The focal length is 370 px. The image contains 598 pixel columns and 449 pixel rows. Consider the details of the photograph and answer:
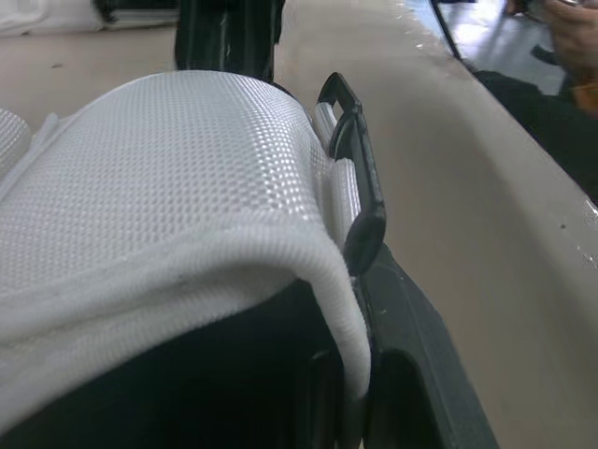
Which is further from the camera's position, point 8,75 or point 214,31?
point 8,75

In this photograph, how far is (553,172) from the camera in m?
0.192

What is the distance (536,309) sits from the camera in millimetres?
129

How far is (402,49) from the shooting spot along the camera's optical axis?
29.8cm

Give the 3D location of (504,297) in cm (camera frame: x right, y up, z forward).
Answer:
(7.3, -2.7, 13.1)

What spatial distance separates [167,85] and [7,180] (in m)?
0.041

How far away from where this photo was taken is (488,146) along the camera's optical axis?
0.204 meters

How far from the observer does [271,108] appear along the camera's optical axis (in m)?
0.075

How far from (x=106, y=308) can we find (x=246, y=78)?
0.059 m

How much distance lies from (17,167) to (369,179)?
8.0 cm

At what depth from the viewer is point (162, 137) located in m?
0.069

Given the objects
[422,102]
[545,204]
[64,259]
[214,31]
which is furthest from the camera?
[422,102]

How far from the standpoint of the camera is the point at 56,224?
2.34 inches

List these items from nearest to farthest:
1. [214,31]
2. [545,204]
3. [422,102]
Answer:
[214,31] → [545,204] → [422,102]

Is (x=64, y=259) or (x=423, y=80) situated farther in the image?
(x=423, y=80)

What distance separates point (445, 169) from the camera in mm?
184

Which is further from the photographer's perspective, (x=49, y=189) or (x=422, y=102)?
(x=422, y=102)

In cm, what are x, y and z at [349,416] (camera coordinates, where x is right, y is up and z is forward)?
(0.8, -3.2, 6.1)

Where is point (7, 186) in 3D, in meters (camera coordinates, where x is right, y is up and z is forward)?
(-0.063, 0.008, 0.077)

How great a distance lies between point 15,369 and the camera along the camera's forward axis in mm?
54

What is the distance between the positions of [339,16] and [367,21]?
0.026 m

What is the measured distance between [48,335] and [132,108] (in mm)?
49

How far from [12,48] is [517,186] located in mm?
309
